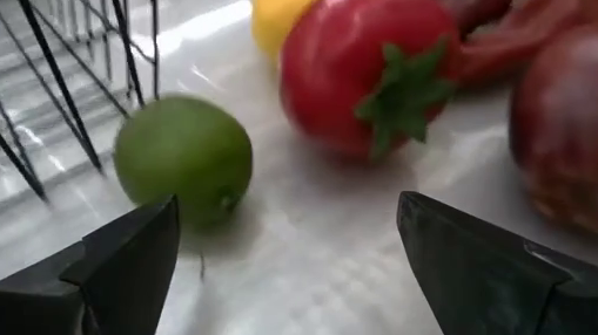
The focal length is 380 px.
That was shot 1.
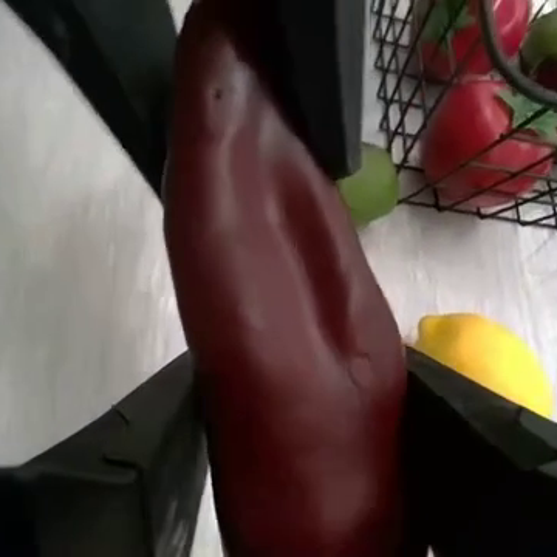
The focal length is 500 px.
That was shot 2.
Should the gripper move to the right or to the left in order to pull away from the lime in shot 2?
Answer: left
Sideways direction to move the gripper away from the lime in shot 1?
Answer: right
